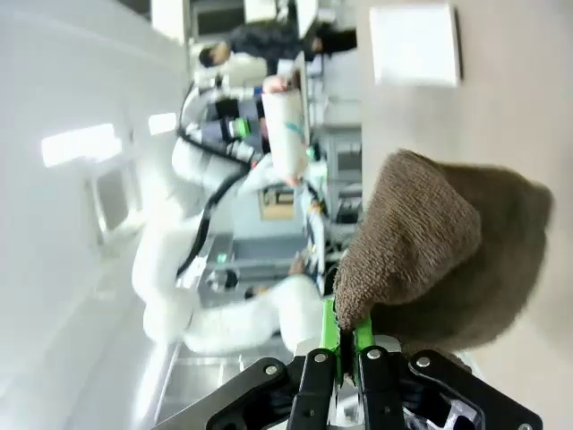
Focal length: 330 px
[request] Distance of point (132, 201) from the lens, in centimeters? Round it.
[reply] 316 centimeters, roughly.
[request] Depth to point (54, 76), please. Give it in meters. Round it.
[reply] 1.77 meters, roughly.
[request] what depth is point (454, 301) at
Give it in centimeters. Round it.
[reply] I'd say 14 centimeters.
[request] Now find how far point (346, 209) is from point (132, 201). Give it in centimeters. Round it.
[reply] My estimate is 221 centimeters.
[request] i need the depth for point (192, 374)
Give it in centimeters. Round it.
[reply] Roughly 324 centimeters.
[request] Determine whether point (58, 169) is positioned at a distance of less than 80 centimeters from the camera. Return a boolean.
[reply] false
